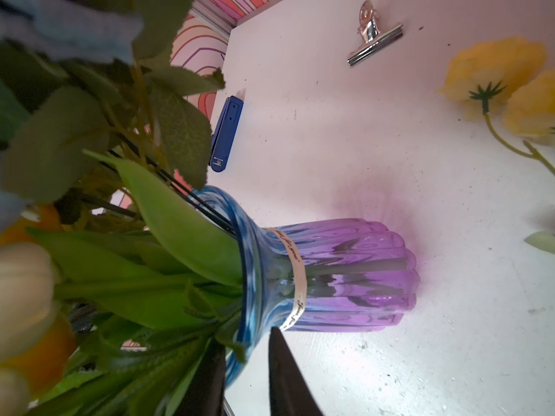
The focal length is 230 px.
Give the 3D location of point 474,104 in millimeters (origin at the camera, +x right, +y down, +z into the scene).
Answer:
(181, -90, 241)

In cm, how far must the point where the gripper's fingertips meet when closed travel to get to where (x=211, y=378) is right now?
3.0

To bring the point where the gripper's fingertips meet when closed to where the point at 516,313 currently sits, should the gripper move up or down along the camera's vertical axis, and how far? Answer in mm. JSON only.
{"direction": "down", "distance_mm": 26}

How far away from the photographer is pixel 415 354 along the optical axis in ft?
0.799

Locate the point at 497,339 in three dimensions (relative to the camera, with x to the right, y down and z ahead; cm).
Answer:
(17.4, 9.9, 20.9)

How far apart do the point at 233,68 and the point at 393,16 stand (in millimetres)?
376

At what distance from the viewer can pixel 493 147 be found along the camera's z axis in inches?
8.95

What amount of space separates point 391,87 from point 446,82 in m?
0.075

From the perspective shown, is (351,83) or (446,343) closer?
(446,343)

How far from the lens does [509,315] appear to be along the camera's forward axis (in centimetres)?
20.7

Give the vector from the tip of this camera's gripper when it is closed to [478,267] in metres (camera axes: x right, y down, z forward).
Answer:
(0.182, -0.003, 0.128)

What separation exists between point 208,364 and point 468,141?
0.279 m

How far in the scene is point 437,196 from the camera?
0.818 ft

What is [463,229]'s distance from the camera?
23.3 cm

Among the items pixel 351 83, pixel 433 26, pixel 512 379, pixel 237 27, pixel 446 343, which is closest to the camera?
pixel 512 379

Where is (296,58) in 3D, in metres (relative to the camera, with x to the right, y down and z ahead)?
(0.030, -0.244, 0.416)

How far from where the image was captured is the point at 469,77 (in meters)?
0.212

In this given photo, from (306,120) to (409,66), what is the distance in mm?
143

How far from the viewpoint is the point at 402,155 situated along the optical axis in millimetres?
276

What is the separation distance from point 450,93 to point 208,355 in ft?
0.890

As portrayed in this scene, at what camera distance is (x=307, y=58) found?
1.306 ft

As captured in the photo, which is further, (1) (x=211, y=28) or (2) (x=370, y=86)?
(1) (x=211, y=28)

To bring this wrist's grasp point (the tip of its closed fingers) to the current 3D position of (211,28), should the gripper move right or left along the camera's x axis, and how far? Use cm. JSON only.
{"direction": "left", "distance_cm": 16.7}

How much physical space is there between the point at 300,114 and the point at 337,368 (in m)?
0.341

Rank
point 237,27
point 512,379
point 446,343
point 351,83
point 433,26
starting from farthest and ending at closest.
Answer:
point 237,27 > point 351,83 > point 433,26 > point 446,343 > point 512,379

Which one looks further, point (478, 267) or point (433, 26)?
point (433, 26)

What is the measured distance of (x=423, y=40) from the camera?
0.919 feet
